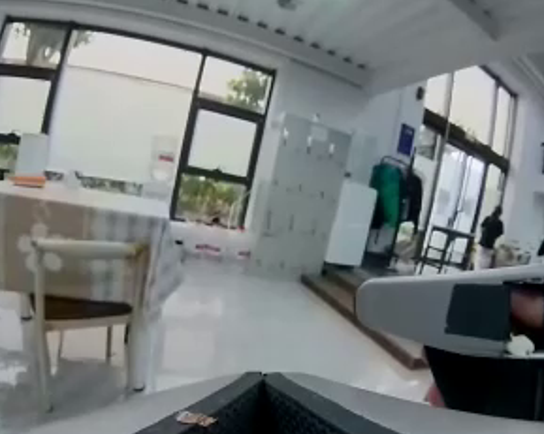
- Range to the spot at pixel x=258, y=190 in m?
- about 3.40 m
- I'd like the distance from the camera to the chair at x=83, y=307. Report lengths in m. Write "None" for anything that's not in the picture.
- about 0.87 m
